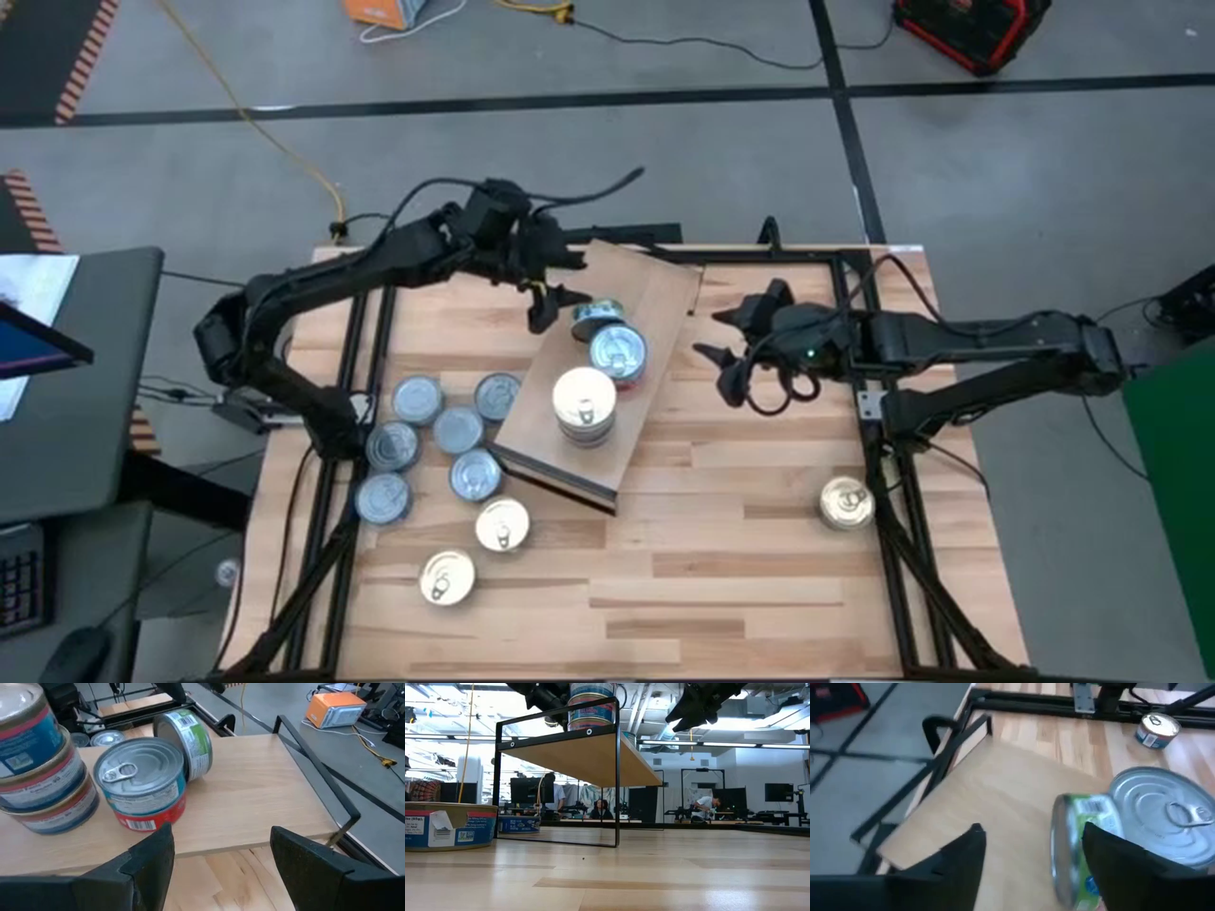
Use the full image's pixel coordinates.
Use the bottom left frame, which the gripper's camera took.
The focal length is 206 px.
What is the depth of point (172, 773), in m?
0.19
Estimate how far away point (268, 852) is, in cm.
36.9
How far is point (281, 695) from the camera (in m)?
2.71
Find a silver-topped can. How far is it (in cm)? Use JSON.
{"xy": [142, 781], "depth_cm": 18.5}
